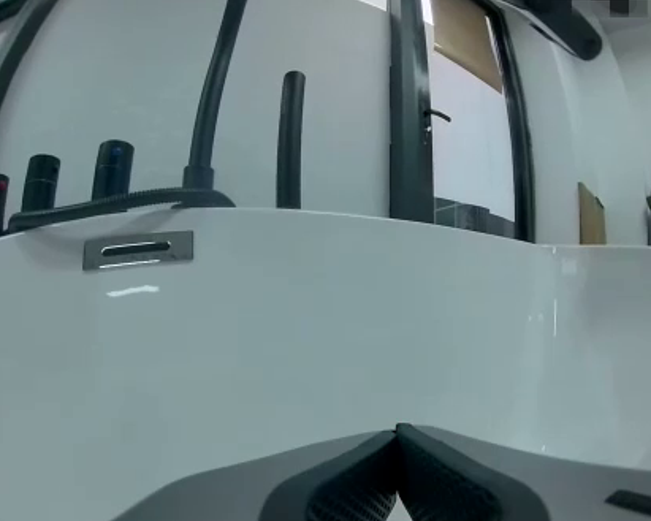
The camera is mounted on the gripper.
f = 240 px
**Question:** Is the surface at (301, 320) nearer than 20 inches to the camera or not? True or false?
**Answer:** True

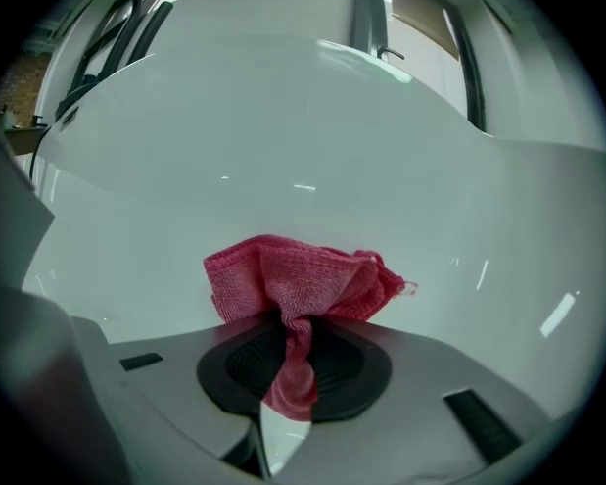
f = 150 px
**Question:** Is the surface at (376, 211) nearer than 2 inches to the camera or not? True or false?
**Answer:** False

